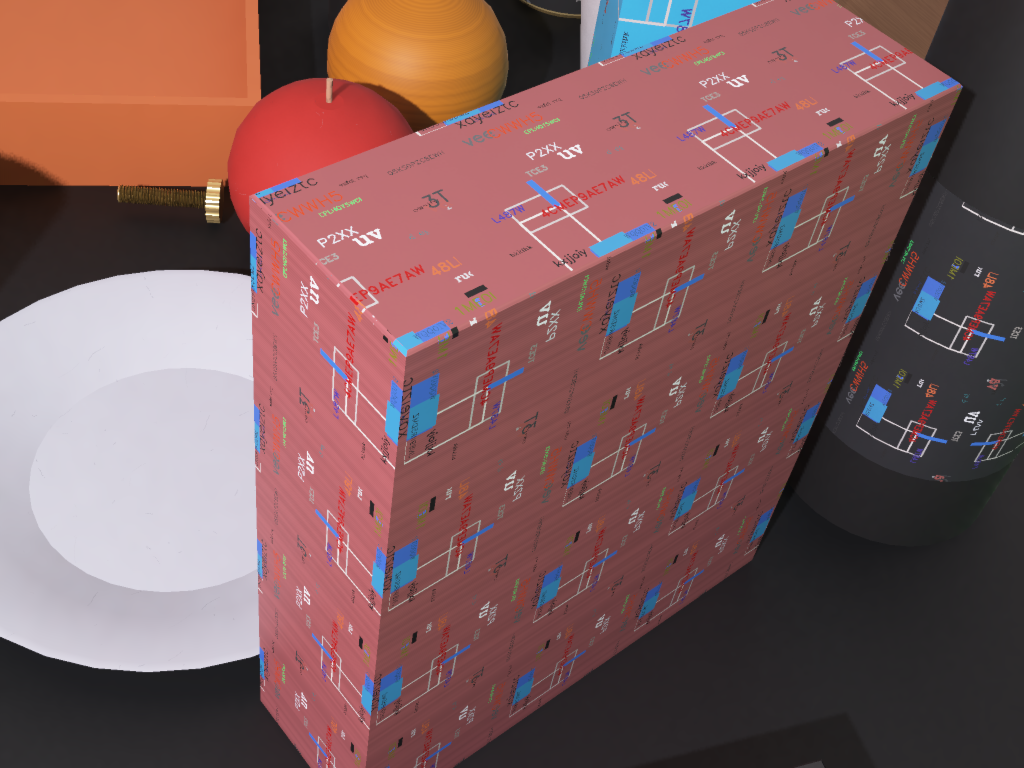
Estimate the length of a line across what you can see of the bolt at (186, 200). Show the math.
Real span ≈ 4.6 cm
Endpoints: (118, 200), (223, 200)
Span in the image = 223 − 118 = 105 px
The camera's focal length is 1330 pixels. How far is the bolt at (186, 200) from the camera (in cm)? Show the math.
Depth = focal length × real span / span in the image = 1330 × 4.6 / 105 = 58.3 cm
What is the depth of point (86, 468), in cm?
48.1
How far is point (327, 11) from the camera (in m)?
0.707
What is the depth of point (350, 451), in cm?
29.1
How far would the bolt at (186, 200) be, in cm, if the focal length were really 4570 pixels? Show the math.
Depth = focal length × real span / span in the image = 4570 × 4.6 / 105 = 200.2 cm
